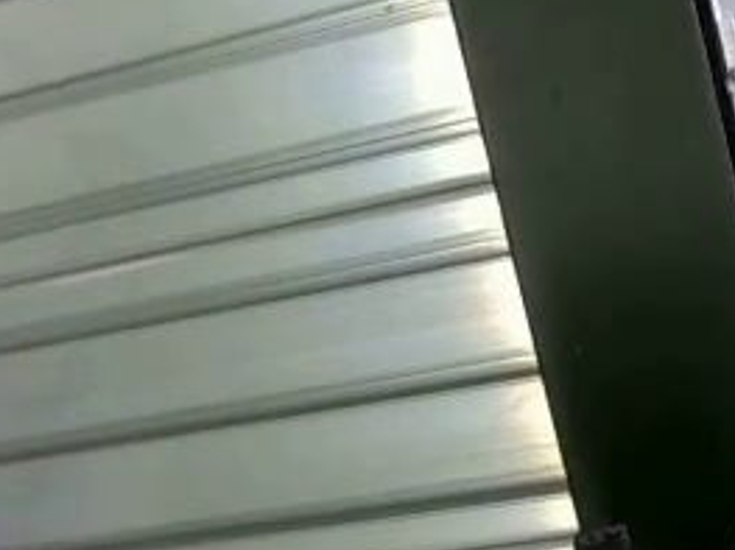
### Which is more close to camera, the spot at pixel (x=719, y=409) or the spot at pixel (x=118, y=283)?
spot at pixel (x=719, y=409)

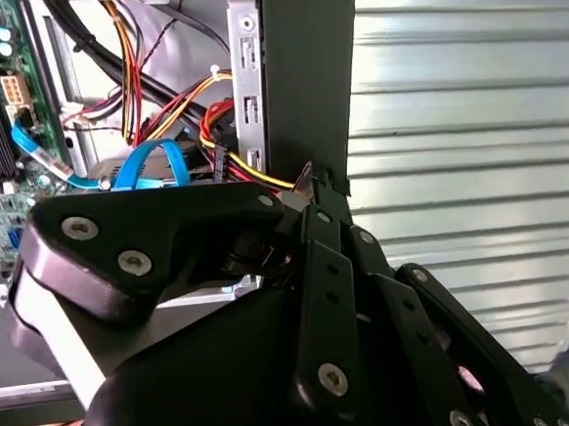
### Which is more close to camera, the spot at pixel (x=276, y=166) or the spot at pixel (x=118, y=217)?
spot at pixel (x=118, y=217)

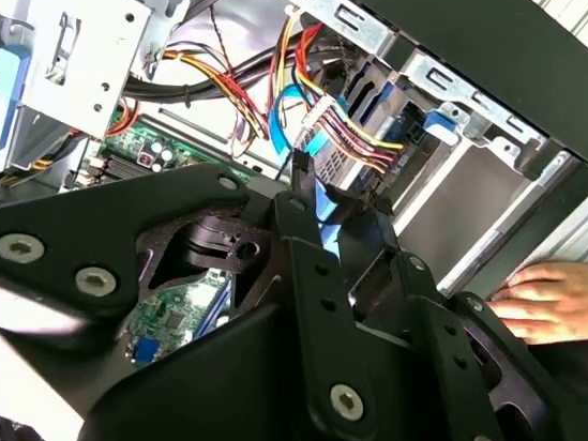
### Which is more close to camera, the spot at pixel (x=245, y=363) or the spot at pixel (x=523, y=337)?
spot at pixel (x=245, y=363)

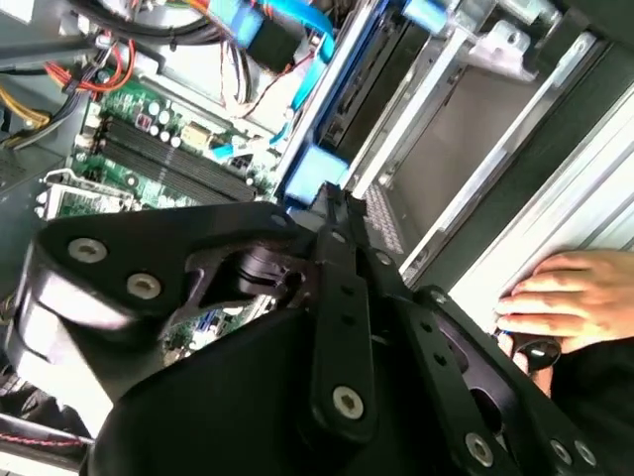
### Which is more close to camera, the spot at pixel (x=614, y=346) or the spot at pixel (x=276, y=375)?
spot at pixel (x=276, y=375)

